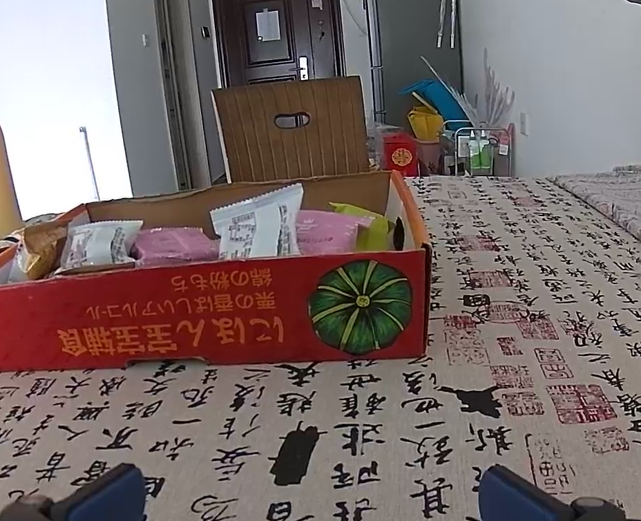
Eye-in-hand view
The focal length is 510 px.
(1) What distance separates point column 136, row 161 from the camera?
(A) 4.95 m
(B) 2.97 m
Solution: B
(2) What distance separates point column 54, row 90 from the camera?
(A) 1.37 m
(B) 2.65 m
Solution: B
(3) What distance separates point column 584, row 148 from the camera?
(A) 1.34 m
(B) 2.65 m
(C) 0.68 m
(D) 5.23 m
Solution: A
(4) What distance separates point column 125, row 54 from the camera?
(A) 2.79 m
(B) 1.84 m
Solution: A
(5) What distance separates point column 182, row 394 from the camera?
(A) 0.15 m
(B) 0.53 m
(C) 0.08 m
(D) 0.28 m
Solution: D
